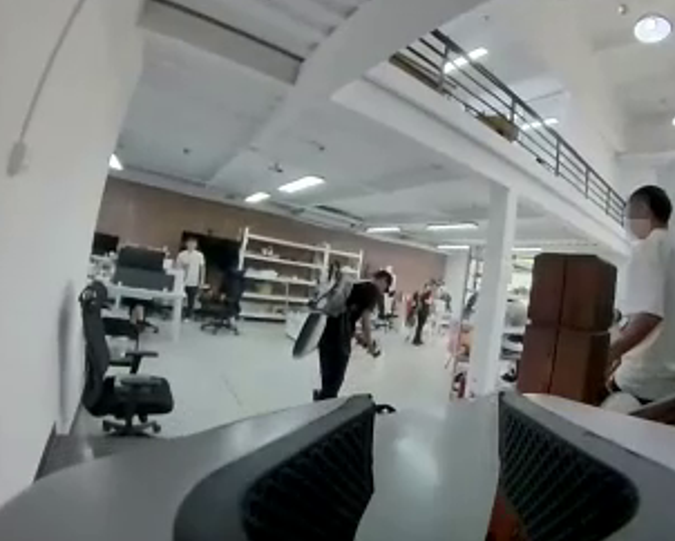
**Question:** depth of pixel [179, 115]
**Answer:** 362.3 centimeters

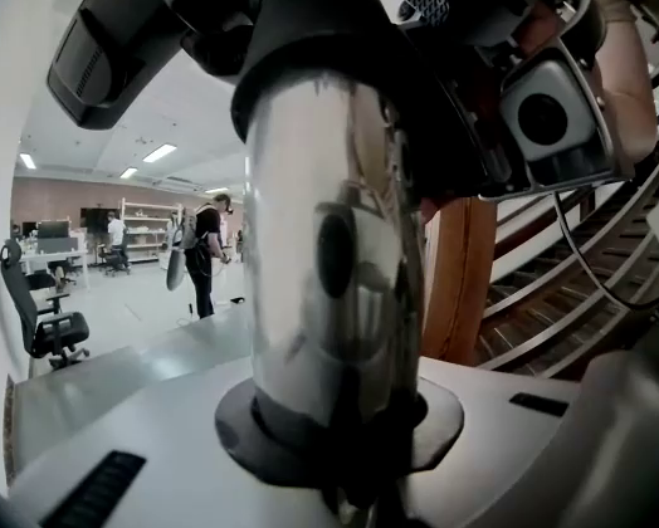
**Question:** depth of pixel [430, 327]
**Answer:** 49.3 centimeters

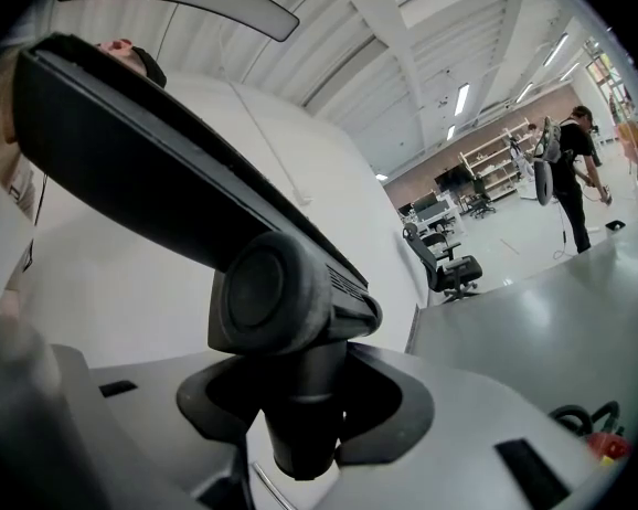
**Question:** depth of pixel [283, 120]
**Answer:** 113.4 centimeters

